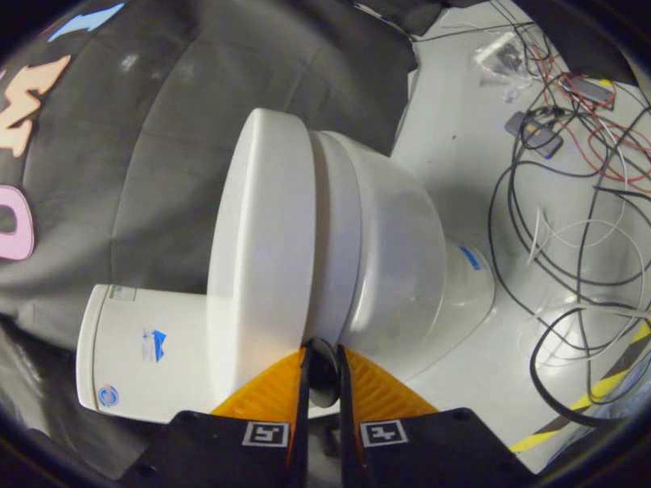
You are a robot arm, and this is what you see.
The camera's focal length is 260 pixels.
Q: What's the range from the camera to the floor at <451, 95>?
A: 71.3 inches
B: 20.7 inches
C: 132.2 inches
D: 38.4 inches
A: B: 20.7 inches
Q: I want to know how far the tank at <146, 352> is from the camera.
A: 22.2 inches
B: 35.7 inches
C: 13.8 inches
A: C: 13.8 inches
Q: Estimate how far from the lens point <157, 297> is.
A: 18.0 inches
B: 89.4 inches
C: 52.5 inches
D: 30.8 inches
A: A: 18.0 inches
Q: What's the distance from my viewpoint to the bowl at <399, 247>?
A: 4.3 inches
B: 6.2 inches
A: B: 6.2 inches
